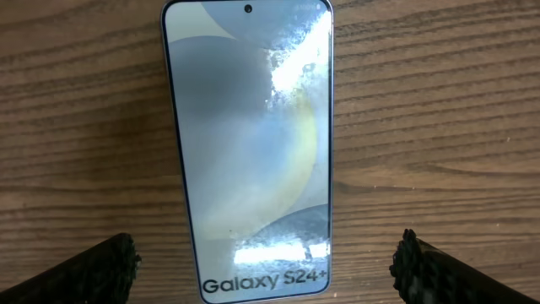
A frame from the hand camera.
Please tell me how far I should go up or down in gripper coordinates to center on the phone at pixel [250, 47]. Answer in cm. up 6.1
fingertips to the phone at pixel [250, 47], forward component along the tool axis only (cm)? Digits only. 5.9
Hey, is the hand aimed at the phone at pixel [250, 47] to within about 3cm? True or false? false
